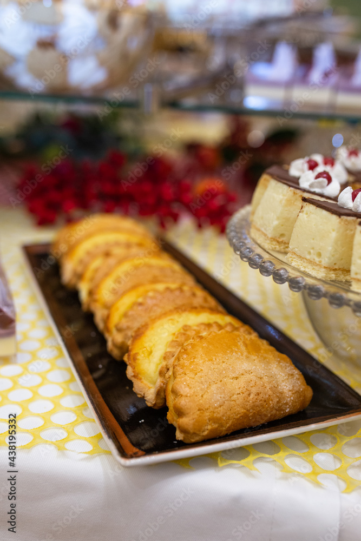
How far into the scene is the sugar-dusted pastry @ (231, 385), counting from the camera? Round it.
The sugar-dusted pastry @ (231, 385) sits about 54 cm away.
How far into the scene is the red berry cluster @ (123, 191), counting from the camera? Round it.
The red berry cluster @ (123, 191) sits about 95 cm away.
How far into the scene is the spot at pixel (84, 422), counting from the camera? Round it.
The spot at pixel (84, 422) sits about 56 cm away.
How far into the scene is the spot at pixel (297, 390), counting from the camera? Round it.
The spot at pixel (297, 390) sits about 55 cm away.
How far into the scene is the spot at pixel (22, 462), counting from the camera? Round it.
The spot at pixel (22, 462) sits about 52 cm away.
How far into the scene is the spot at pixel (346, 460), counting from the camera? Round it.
The spot at pixel (346, 460) sits about 54 cm away.
